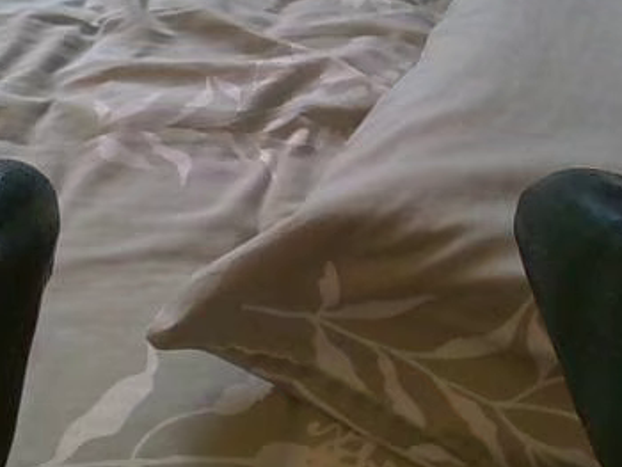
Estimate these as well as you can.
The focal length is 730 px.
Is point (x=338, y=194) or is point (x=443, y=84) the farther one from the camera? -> point (x=443, y=84)
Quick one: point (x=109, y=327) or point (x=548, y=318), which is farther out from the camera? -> point (x=109, y=327)
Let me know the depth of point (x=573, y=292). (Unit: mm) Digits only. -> 94
